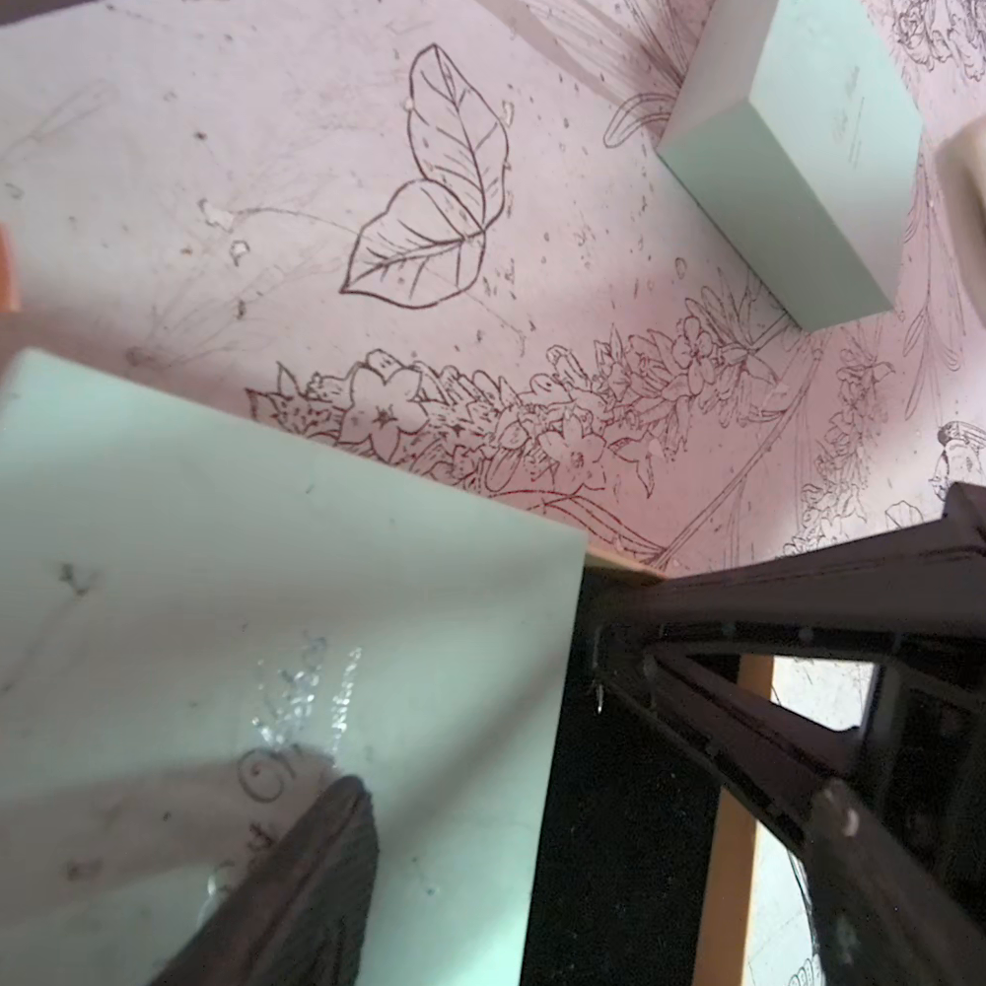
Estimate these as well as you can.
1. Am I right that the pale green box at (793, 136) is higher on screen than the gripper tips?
yes
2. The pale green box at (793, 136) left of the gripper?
no
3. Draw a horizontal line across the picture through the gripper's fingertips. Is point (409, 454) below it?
no
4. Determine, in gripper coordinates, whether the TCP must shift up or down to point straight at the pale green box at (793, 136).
up
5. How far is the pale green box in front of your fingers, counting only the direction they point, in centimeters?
approximately 15.3 centimetres
